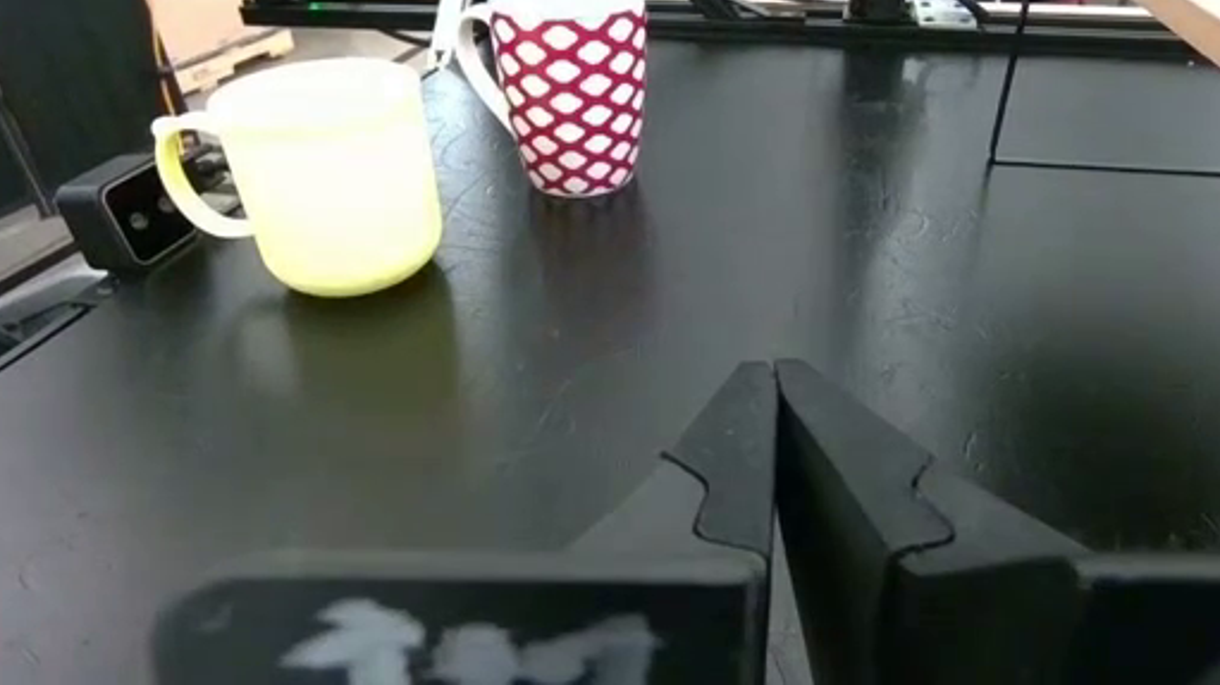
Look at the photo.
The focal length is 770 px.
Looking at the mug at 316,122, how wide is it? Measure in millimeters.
Approx. 124 millimeters.
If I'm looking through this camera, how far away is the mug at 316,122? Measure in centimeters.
Approx. 31.2 centimeters.
